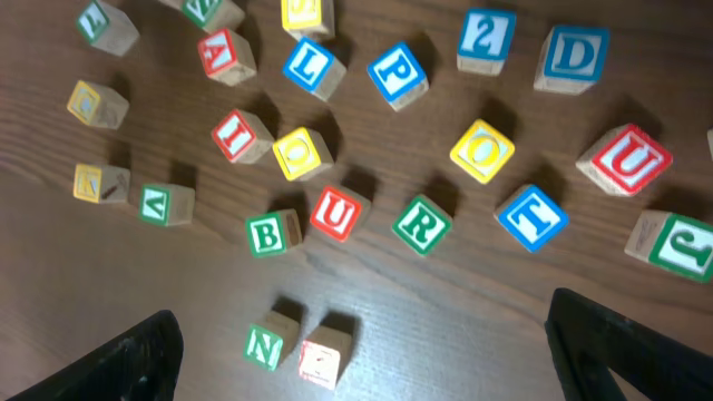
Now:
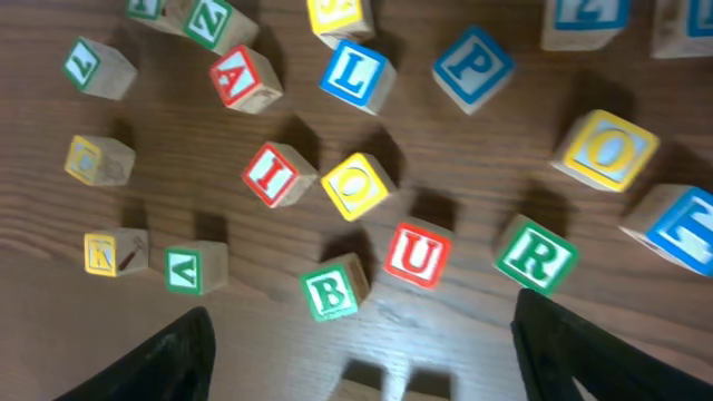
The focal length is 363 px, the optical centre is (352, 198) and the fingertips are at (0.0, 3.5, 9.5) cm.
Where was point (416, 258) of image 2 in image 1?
[334, 215]
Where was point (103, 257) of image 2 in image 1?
[89, 186]
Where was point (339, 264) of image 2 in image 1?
[277, 213]
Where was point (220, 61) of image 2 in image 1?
[207, 38]
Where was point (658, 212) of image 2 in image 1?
[510, 202]
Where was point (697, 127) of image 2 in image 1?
[556, 146]
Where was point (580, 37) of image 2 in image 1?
[477, 63]
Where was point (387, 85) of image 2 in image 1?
[336, 78]
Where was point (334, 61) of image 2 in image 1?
[295, 53]
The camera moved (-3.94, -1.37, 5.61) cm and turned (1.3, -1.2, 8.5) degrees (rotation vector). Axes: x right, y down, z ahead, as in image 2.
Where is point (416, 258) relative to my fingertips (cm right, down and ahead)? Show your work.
Match in image 1: (334, 215)
Lens distortion: small
Without the rotation = (334, 215) rotated by (-1.3, 1.2, -8.5) degrees = (345, 225)
Shift in x = 345 - 416 = -71 px
Pixels from centre = 345 - 352 = -7 px
Depth = (focal length * move right - pixels from centre * move ahead) / shift = (363 * (-3.94) - (-7) * 5.61) / (-71) = (-1430.22 - (-39.27)) / (-71) = -1390.95 / (-71) = 19.6 cm
Right of the camera = (x - centre x) * depth / focal length = (416 - 352) * 19.6 / 363 = 3.5 cm
Down from the camera = (y - centre y) * depth / focal length = (258 - 198) * 19.6 / 363 = 3.2 cm
From the fingertips = (right, down, depth) - fingertips = (3.5, 3.2, 19.6) - (0.0, 3.5, 9.5) = (3.5, -0.3, 10.1) cm
Between the fingers? no
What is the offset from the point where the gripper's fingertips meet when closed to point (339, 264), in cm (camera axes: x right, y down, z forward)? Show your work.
Match in image 1: (277, 213)
Lens distortion: small
Without the rotation = (277, 213) rotated by (-1.3, 1.2, -8.5) degrees = (288, 231)
Shift in x = 288 - 339 = -51 px
Pixels from centre = 288 - 352 = -64 px
Depth = (focal length * move right - pixels from centre * move ahead) / shift = (363 * (-3.94) - (-64) * 5.61) / (-51) = (-1430.22 - (-359.04)) / (-51) = -1071.18 / (-51) = 21.0 cm
Right of the camera = (x - centre x) * depth / focal length = (339 - 352) * 21.0 / 363 = -0.8 cm
Down from the camera = (y - centre y) * depth / focal length = (264 - 198) * 21.0 / 363 = 3.8 cm
From the fingertips = (right, down, depth) - fingertips = (-0.8, 3.8, 21.0) - (0.0, 3.5, 9.5) = (-0.8, 0.3, 11.5) cm
Between the fingers? no
